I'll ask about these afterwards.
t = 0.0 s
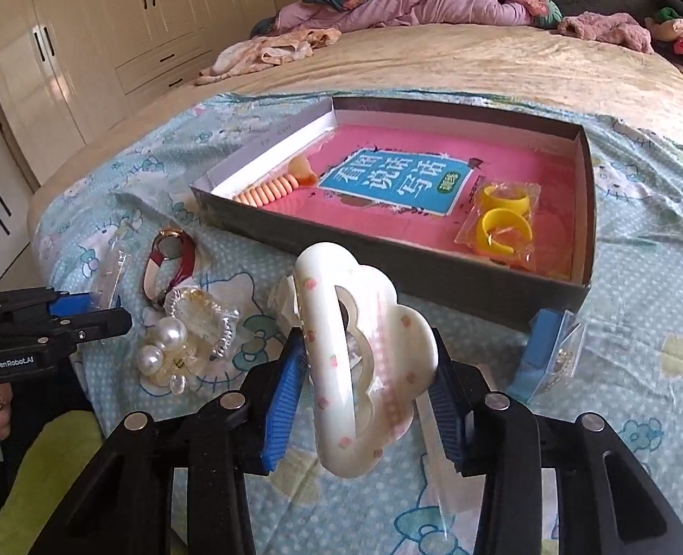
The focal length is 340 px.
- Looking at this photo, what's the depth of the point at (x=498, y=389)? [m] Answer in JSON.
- {"estimate_m": 0.148}
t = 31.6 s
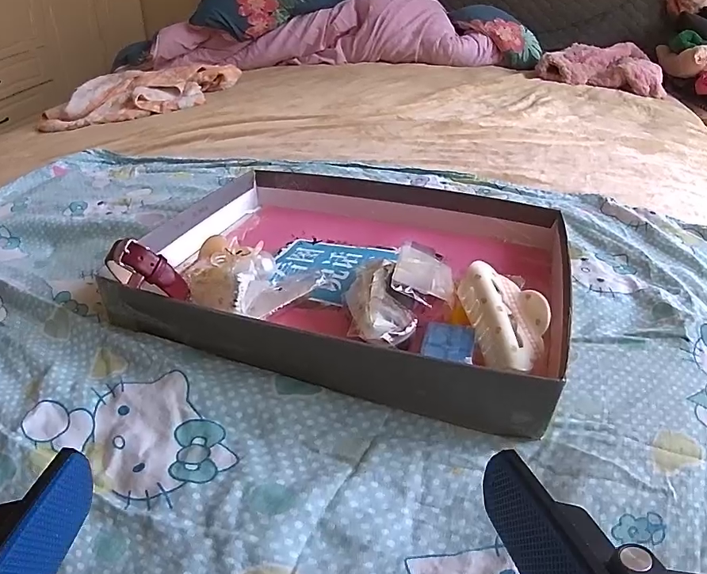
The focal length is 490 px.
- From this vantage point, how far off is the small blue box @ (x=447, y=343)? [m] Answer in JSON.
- {"estimate_m": 0.258}
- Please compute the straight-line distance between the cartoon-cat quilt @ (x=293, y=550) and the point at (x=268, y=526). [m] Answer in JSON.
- {"estimate_m": 0.017}
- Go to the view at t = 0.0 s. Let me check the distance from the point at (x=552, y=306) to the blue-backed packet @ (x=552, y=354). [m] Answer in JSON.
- {"estimate_m": 0.031}
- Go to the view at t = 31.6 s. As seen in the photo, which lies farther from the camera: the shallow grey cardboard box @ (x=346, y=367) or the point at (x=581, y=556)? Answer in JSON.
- {"estimate": "shallow grey cardboard box @ (x=346, y=367)"}
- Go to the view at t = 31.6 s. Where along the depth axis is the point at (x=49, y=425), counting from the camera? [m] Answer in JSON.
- {"estimate_m": 0.240}
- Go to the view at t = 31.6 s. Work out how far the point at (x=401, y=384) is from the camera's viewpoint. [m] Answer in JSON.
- {"estimate_m": 0.247}
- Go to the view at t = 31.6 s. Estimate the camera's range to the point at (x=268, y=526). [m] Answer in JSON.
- {"estimate_m": 0.198}
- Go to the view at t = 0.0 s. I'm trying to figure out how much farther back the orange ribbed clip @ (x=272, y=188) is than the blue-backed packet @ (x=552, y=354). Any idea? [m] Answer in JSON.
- {"estimate_m": 0.162}
